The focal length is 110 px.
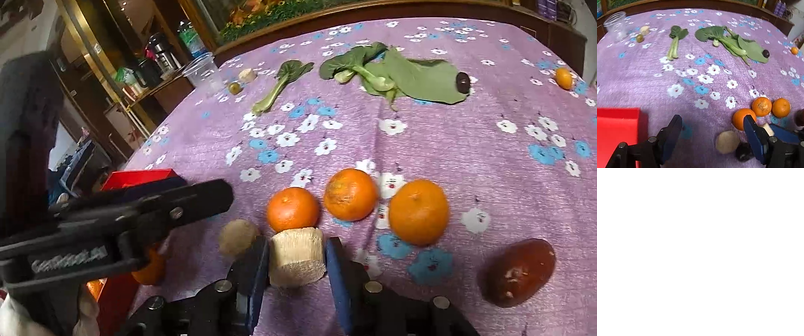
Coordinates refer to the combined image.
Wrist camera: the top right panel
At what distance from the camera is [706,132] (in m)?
0.15

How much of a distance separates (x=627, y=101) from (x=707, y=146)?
0.15m

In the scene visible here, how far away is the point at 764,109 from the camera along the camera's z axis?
0.15m

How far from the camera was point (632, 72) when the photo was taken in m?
0.20

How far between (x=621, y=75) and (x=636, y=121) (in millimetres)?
113

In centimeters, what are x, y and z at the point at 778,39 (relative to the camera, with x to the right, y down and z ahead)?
(33.9, -20.2, 38.5)

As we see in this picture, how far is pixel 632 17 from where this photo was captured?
393 millimetres

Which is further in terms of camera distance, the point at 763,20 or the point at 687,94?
the point at 763,20

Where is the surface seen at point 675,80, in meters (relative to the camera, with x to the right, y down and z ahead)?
(-0.044, -0.006, 0.197)

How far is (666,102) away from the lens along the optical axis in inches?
6.71

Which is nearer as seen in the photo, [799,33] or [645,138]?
[645,138]

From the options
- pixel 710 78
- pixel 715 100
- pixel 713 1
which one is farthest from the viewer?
pixel 713 1

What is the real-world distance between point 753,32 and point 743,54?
0.21m

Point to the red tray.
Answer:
[603,128]

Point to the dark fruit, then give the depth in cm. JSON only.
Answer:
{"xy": [802, 117], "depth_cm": 14.2}

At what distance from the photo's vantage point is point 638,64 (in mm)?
219

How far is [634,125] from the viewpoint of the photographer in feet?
0.46

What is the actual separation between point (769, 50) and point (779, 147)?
34.3cm

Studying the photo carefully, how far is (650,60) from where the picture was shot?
0.23 meters

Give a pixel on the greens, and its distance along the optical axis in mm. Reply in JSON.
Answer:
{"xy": [731, 42], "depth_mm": 277}
